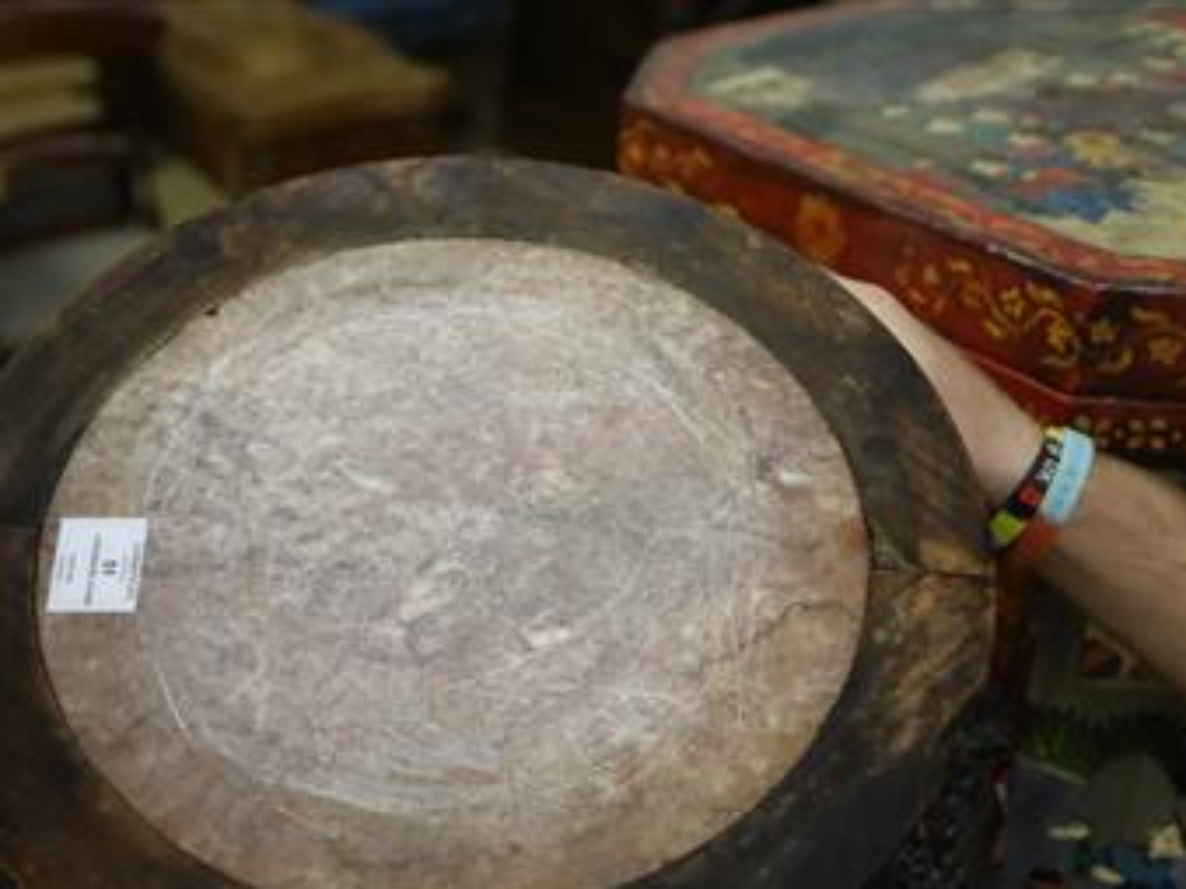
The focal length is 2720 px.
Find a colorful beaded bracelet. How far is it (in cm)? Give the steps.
Position in the image: (1044, 495)
Edges: (1012, 558), (1079, 435)
Apparent span = sqrt((1079 - 1012)^2 + (558 - 435)^2) = 140 px
Real span: about 6.0 cm
Distance from the camera = focal length * real span / apparent span = 2720 * 6.0 / 140 = 116.6 cm
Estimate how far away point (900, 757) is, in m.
1.00
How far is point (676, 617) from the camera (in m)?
1.05
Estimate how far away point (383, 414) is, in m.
1.12
